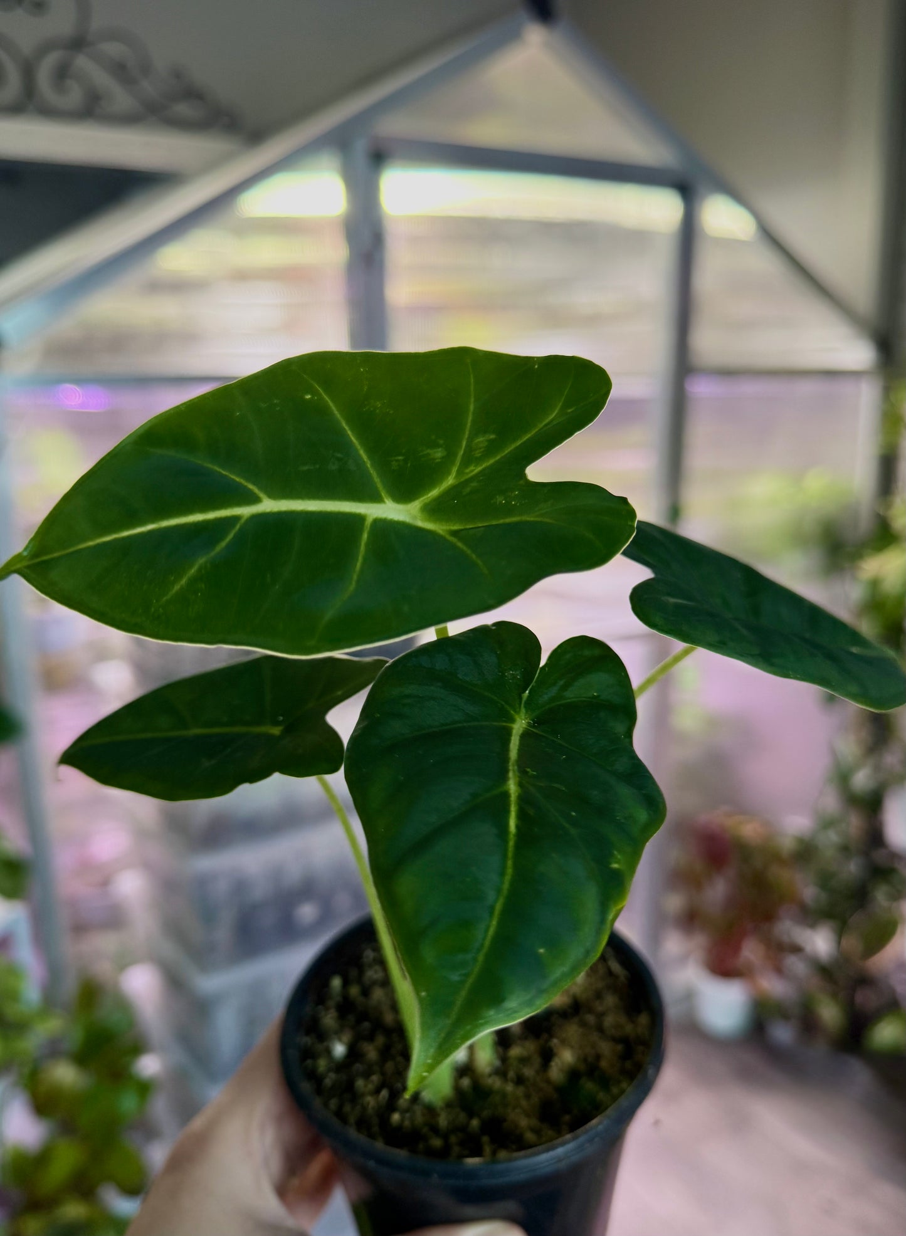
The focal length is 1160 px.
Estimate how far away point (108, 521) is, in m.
0.292
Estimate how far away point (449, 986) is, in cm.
26.1
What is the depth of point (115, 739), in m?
0.358
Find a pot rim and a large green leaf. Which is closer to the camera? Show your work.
Pot rim: at (461, 1167), depth: about 32.5 cm
Large green leaf: at (498, 822), depth: about 28.2 cm
Comparison: 28.2 < 32.5
Answer: large green leaf
